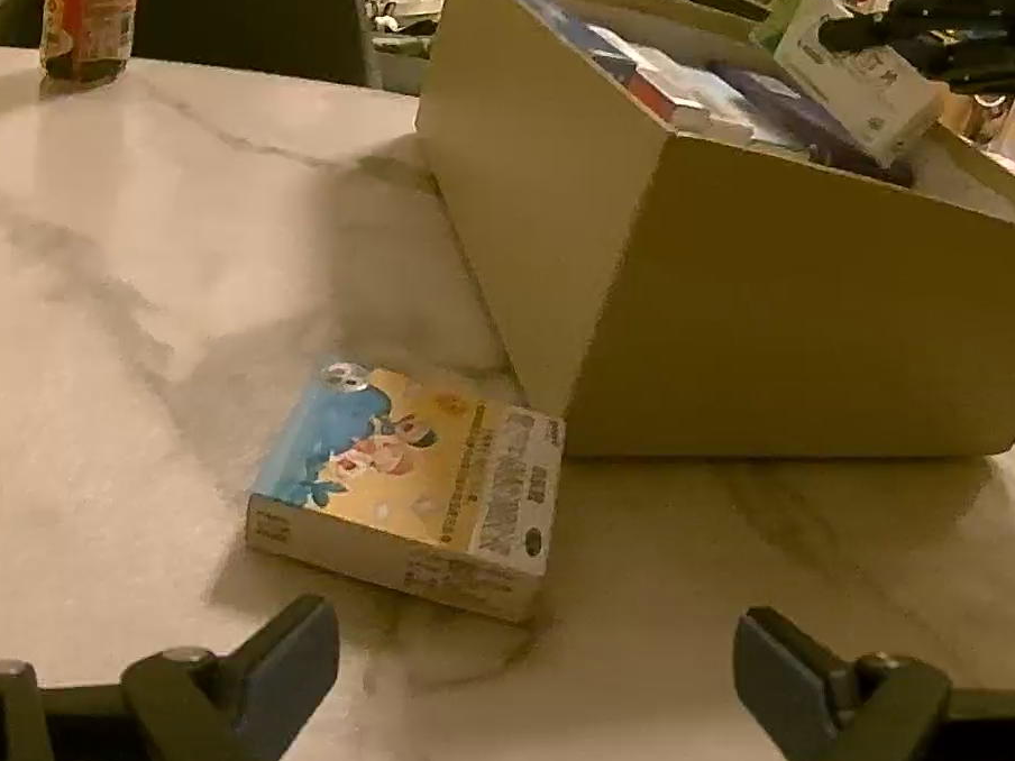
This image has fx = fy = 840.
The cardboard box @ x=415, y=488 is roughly 0.075 m across.
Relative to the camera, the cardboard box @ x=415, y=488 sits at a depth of 0.213 m.
